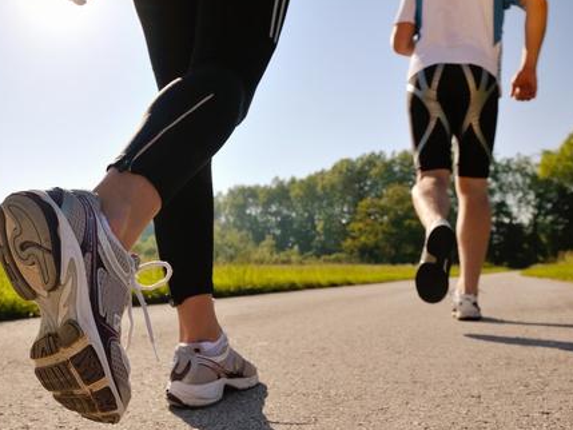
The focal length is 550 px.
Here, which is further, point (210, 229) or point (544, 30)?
point (544, 30)

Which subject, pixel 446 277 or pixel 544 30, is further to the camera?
pixel 544 30

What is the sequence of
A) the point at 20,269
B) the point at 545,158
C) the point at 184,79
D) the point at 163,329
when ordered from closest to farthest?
the point at 20,269 → the point at 184,79 → the point at 163,329 → the point at 545,158

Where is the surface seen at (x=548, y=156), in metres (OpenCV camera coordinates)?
(26.91, -6.07, 59.23)

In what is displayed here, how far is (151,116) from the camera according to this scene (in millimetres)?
1071

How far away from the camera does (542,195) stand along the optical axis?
68.8 m

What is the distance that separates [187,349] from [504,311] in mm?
3120

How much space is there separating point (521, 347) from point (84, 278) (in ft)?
6.58

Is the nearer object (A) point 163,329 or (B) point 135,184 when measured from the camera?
(B) point 135,184

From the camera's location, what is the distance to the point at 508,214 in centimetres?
7026

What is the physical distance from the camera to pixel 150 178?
39.6 inches

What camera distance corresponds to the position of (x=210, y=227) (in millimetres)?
1610

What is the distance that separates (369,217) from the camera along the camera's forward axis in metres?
67.9

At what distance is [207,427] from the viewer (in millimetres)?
1265

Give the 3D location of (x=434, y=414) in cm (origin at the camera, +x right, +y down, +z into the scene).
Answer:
(35, 48, 137)

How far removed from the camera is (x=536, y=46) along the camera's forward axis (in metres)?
3.45

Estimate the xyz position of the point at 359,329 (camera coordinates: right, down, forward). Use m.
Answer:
(0.39, 0.62, 3.07)

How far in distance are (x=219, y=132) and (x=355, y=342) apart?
168 centimetres

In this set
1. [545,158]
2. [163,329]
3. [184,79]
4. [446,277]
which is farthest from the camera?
[545,158]

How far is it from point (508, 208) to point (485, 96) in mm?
72579

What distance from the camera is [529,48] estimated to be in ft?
11.4

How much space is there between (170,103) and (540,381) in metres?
1.38

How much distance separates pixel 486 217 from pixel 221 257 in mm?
15112
